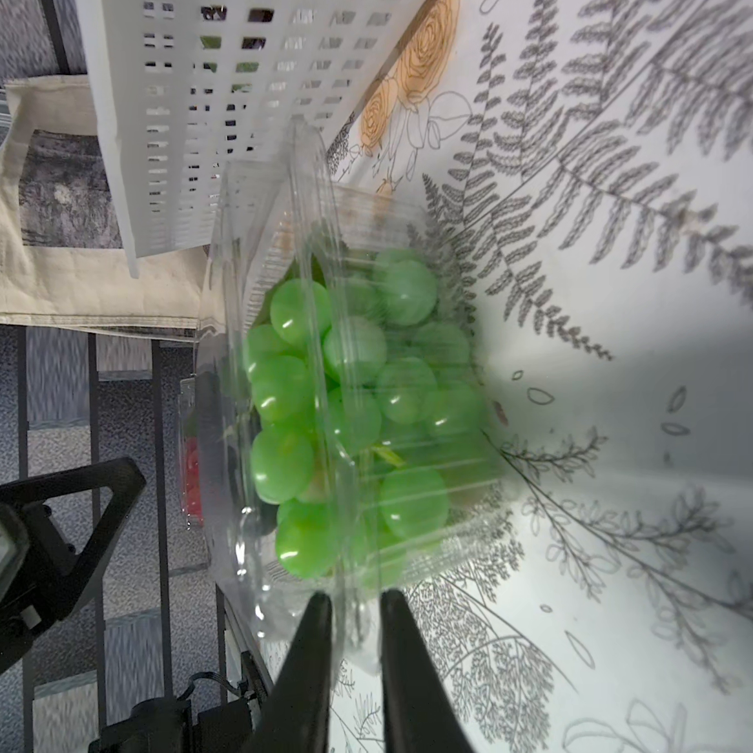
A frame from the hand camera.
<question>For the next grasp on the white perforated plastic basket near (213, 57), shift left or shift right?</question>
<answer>Left.</answer>
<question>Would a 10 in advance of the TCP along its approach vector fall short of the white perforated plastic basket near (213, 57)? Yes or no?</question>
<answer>No.</answer>
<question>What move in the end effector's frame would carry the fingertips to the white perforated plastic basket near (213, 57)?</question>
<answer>Left: 1.9 in; up: 4.4 in; forward: 4.5 in.</answer>
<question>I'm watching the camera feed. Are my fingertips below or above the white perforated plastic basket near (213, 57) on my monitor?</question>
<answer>Below.</answer>
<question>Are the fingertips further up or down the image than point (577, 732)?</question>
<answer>Up.</answer>
